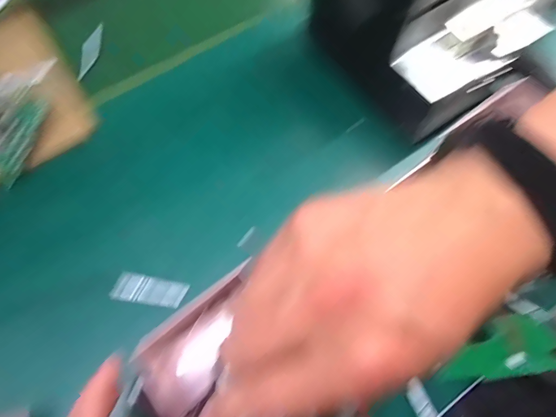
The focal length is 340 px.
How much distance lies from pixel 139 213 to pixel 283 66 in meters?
0.238

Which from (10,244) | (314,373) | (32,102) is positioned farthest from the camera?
(32,102)

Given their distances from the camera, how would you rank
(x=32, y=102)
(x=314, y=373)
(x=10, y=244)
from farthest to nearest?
(x=32, y=102) > (x=10, y=244) > (x=314, y=373)

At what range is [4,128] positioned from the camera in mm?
336

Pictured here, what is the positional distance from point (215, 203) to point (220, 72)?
0.159 metres

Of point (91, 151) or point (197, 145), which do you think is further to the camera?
point (197, 145)

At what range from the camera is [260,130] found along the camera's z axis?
425 mm

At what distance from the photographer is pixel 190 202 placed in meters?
0.402

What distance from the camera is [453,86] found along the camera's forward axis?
0.284m

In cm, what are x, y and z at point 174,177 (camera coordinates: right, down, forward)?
(-12.3, -3.7, 40.2)

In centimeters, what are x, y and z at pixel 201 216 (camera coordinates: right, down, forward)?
(-9.2, 0.9, 40.3)

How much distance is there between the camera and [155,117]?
0.399 m

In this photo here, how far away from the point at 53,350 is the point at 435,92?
0.398 m

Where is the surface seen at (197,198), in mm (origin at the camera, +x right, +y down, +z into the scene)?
(-97, -12, 406)

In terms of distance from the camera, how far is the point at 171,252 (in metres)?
0.372

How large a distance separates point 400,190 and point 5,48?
0.470 m

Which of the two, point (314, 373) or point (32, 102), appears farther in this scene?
point (32, 102)

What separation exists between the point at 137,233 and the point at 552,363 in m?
0.372

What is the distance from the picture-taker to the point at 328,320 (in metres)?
0.116

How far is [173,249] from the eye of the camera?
37.5cm

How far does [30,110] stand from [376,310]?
1.296 feet

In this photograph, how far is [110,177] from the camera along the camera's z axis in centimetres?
36.5

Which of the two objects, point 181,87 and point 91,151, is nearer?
point 91,151
